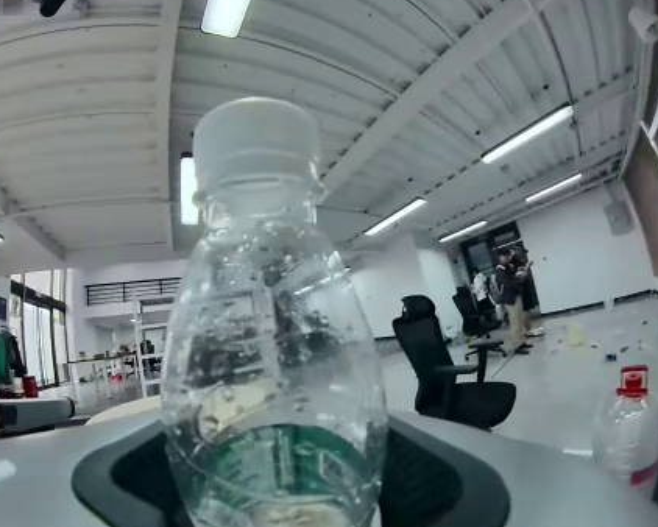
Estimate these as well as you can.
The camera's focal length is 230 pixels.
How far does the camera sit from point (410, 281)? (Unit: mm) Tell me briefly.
The z-distance from the camera to point (410, 281) is 5179 mm.

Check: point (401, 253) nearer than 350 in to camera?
yes

